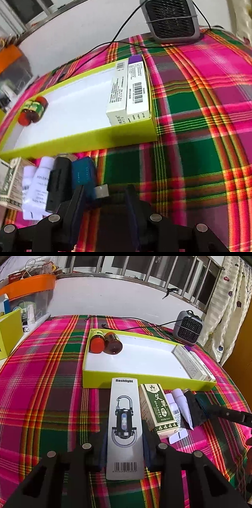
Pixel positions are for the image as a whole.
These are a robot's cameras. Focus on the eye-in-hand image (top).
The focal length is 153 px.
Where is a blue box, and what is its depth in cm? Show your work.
Pixel: (84, 174)
Edge pixels: (72, 177), (96, 176)
Apparent size = √((96 − 72)² + (177 − 176)²) = 24 px
Physical size ≈ 2.4 cm
Depth = focal length × physical size / apparent size = 153 × 2.4 / 24 = 15.3 cm
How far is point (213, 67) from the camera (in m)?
0.172
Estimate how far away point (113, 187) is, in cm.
14.3
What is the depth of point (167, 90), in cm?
18.4
